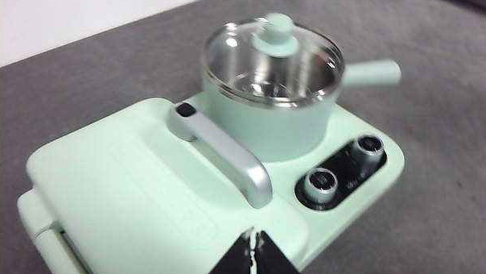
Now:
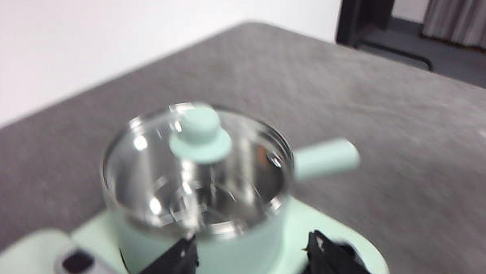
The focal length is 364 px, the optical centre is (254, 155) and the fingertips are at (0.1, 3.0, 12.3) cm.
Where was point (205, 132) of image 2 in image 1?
[281, 33]
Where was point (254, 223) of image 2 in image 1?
[304, 101]
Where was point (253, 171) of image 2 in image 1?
[308, 76]
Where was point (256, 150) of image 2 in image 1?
[314, 60]
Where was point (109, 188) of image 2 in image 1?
[209, 66]
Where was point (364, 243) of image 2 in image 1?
[390, 142]
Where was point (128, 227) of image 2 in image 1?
[219, 94]
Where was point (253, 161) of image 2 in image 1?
[310, 69]
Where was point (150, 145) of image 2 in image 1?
[237, 45]
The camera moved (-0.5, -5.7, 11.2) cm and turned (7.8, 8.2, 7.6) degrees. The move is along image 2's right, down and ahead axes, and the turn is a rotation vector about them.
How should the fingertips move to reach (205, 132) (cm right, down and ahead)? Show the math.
Same point in image 1: (281, 33)
Lens distortion: small
Corrected for the turn = (281, 33) rotated by (-7.8, -8.2, -7.6) degrees = (216, 87)
Shift in y = 87 - 132 = -45 px
Pixels from centre = 87 - 155 = -68 px
Depth = (focal length * move down - pixels from centre * move ahead) / shift = (364 * (-5.7) - (-68) * 11.2) / (-45) = (-2074.8 - (-761.6)) / (-45) = -1313.2 / (-45) = 29.2 cm
Right of the camera = (x - centre x) * depth / focal length = (205 - 254) * 29.2 / 364 = -3.9 cm
Down from the camera = (y - centre y) * depth / focal length = (132 - 155) * 29.2 / 364 = -1.8 cm
Offset = (right, down, depth) - fingertips = (-3.9, -1.8, 29.2) - (0.1, 3.0, 12.3) = (-4.0, -4.8, 16.9) cm
Would closing now pinch that exact spot? no
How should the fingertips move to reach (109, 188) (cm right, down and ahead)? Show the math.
Same point in image 1: (209, 66)
Lens distortion: small
Corrected for the turn = (209, 66) rotated by (-7.8, -8.2, -7.6) degrees = (148, 125)
Shift in y = 125 - 188 = -63 px
Pixels from centre = 125 - 155 = -30 px
Depth = (focal length * move down - pixels from centre * move ahead) / shift = (364 * (-5.7) - (-30) * 11.2) / (-63) = (-2074.8 - (-336)) / (-63) = -1738.8 / (-63) = 27.6 cm
Right of the camera ~ -10.8 cm
Down from the camera ~ 2.4 cm
Offset = (right, down, depth) - fingertips = (-10.8, 2.4, 27.6) - (0.1, 3.0, 12.3) = (-10.9, -0.6, 15.3) cm
Would closing now pinch that exact spot? no
